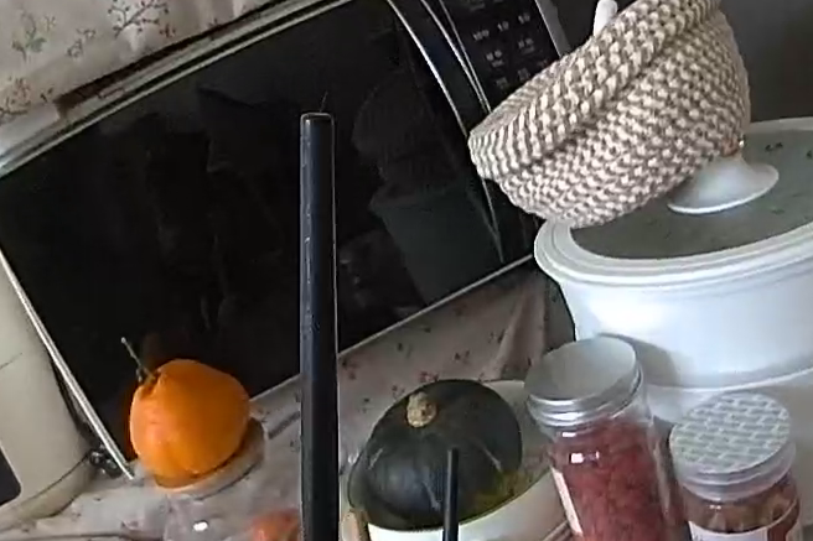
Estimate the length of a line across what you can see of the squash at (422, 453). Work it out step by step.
Actual size: about 9.9 cm
Edges: (362, 453), (522, 453)
Size in pixels = 522 - 362 = 160 px
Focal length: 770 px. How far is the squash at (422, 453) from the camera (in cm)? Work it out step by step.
Distance = focal length * actual size / size in pixels = 770 * 9.9 / 160 = 47.6 cm
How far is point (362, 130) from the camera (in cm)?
53.7
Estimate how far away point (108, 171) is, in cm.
50.5
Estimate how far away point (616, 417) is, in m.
0.340
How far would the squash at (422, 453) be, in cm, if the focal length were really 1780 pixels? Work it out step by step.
Distance = focal length * actual size / size in pixels = 1780 * 9.9 / 160 = 110.1 cm
